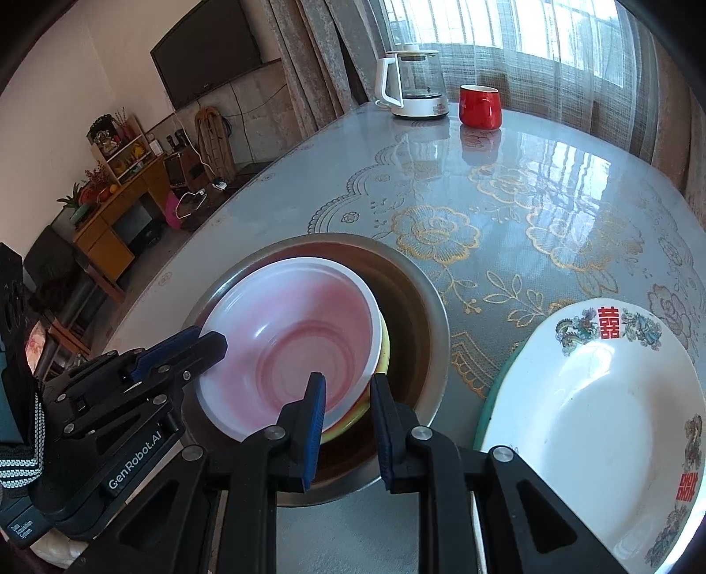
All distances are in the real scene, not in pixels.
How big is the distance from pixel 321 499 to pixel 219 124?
187.7 centimetres

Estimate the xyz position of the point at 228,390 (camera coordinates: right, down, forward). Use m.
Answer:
(-0.073, 0.050, 0.151)

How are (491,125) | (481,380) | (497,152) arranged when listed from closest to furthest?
1. (481,380)
2. (497,152)
3. (491,125)

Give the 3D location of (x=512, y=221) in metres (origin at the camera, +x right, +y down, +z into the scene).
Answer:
(0.174, -0.091, 0.237)

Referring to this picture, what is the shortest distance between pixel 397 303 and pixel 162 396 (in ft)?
0.43

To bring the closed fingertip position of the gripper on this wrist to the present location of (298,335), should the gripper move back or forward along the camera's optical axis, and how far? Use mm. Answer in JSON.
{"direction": "forward", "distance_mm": 58}

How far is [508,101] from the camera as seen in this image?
0.61 m

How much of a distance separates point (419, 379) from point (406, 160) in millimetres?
344

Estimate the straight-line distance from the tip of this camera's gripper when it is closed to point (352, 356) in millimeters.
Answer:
38

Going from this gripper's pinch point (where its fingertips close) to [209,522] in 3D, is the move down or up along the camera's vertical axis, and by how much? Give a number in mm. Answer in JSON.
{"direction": "down", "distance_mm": 21}

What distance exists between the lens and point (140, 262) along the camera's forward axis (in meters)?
1.97

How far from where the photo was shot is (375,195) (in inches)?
12.01

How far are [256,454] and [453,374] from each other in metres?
0.14

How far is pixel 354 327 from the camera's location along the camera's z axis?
6.39 inches

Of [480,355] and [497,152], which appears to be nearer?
[480,355]

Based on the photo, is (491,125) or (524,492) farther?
(491,125)

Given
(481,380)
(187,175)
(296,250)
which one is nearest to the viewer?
(481,380)

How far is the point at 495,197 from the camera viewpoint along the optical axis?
0.27 m

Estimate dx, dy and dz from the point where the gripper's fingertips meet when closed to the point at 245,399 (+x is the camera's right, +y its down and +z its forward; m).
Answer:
(-0.065, 0.021, 0.027)

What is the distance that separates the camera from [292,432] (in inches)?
3.12

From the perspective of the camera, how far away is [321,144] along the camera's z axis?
46.3 centimetres

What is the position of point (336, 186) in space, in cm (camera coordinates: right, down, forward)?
(-1.3, -16.4, 33.9)

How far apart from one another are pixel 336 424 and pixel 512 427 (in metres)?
0.08

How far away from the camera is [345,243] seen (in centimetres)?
18.3

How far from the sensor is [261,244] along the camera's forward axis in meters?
0.30

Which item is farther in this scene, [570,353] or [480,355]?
[480,355]

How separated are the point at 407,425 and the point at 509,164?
404 mm
